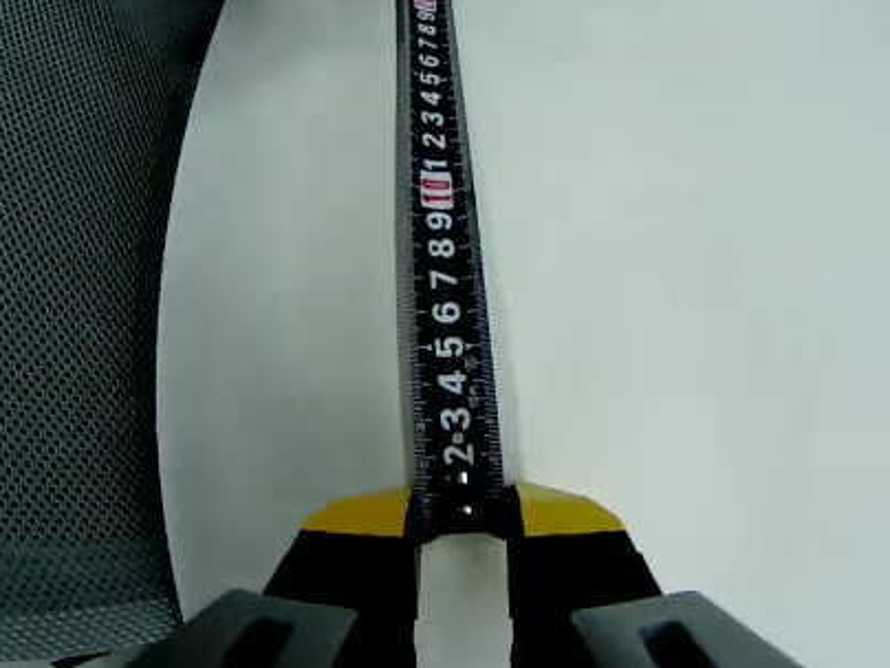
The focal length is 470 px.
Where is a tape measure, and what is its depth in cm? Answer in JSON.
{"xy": [448, 367], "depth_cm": 12.7}
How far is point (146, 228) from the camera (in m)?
0.18
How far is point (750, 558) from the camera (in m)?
0.11
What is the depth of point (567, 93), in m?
0.17
